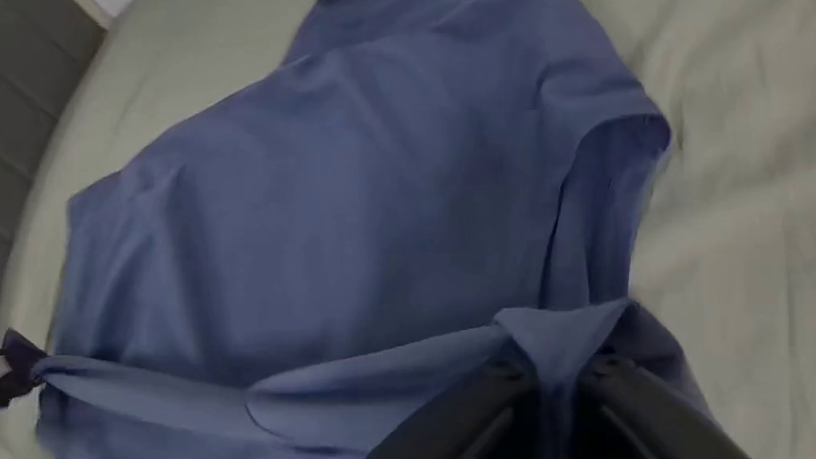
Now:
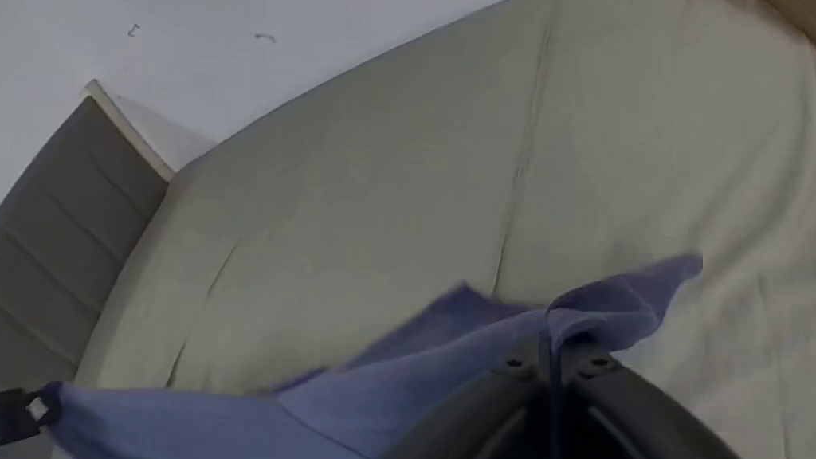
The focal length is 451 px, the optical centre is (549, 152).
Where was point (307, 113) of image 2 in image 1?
out of view
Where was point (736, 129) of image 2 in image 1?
out of view
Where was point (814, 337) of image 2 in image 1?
out of view
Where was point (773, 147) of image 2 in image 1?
out of view
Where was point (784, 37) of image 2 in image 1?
out of view
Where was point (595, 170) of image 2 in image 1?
out of view
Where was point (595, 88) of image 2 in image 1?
out of view
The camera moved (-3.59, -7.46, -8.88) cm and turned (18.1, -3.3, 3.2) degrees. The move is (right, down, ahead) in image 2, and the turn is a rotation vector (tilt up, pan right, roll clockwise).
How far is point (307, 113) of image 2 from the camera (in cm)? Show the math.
In image 1: out of view, so can't triangulate
Depth: about 85.9 cm
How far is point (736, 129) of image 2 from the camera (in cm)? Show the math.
In image 1: out of view, so can't triangulate
Depth: about 41.5 cm
